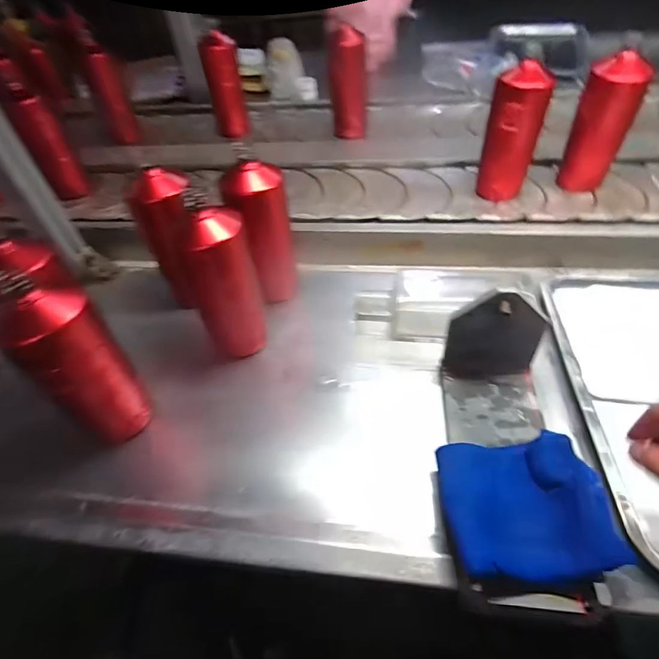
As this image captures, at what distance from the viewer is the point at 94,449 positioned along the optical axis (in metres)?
0.44

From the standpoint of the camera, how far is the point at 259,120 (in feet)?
3.37

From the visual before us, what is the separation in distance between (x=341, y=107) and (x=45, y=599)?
1064mm

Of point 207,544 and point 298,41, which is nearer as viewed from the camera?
point 207,544

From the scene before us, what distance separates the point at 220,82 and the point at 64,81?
666 mm

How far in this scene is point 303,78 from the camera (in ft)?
3.77

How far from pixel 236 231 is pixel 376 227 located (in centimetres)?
29.7

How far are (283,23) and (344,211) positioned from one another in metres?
1.65

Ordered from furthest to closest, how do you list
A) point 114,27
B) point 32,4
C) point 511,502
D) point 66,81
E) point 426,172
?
point 114,27, point 32,4, point 66,81, point 426,172, point 511,502

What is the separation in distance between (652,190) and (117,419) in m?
0.85

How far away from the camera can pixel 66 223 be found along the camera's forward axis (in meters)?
0.65

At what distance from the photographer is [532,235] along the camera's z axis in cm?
61.1

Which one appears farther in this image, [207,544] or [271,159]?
[271,159]

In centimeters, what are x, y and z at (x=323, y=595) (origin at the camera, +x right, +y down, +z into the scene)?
(-0.8, 33.1, 51.4)

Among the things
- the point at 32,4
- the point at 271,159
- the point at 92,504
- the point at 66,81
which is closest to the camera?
the point at 92,504

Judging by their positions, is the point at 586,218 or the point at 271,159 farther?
the point at 271,159

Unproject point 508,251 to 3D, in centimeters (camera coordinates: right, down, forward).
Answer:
(26.8, -11.6, 62.1)

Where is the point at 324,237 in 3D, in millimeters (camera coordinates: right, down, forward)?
(-8, -152, 682)

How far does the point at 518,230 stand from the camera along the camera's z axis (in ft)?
2.04

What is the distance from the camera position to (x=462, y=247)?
627 millimetres

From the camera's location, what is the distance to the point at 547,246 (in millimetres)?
627

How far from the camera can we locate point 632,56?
0.56 metres

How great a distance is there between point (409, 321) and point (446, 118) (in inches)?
22.96
